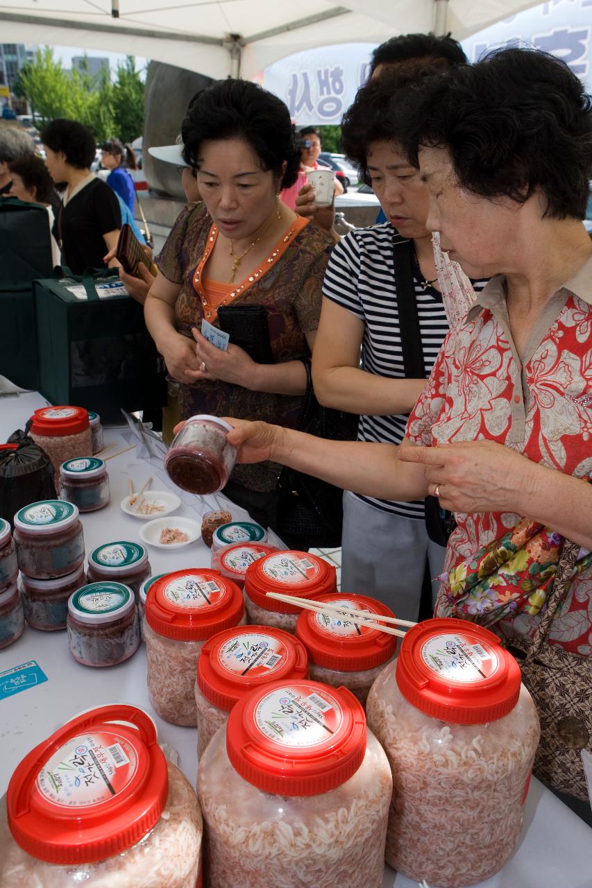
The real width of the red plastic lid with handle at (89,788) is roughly 0.11 metres.
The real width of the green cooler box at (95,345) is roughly 0.32 metres.
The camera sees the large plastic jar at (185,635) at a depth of 0.94 metres.
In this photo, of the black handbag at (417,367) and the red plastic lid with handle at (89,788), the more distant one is the black handbag.
